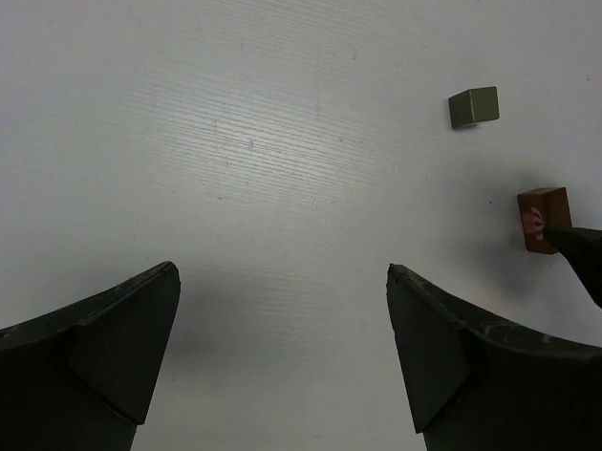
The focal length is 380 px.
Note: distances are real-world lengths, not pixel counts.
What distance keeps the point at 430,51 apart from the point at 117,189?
30.1 centimetres

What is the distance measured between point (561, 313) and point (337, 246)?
26.4 centimetres

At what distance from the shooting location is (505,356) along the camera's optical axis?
6.5 cm

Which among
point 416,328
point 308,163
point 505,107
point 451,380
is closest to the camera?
point 451,380

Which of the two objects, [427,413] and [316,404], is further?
[316,404]

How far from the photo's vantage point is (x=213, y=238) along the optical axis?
0.311 metres

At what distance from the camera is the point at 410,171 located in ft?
1.147

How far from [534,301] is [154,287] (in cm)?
40.0

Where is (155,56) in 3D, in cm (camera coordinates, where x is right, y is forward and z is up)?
(-11.5, 29.3, 13.3)

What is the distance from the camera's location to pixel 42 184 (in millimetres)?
280

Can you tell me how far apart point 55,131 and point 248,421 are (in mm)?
286

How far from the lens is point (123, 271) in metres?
0.296

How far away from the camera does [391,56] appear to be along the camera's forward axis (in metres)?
0.339

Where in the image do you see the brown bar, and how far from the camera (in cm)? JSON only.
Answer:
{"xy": [545, 220], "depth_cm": 35.4}

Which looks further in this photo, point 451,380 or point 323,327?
point 323,327

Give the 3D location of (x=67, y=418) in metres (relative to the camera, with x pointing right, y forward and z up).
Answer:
(-0.049, 0.077, -0.040)

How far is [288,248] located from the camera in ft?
1.070

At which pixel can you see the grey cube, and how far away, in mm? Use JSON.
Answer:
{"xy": [474, 107], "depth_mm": 328}

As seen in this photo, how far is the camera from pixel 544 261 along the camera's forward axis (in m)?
0.390
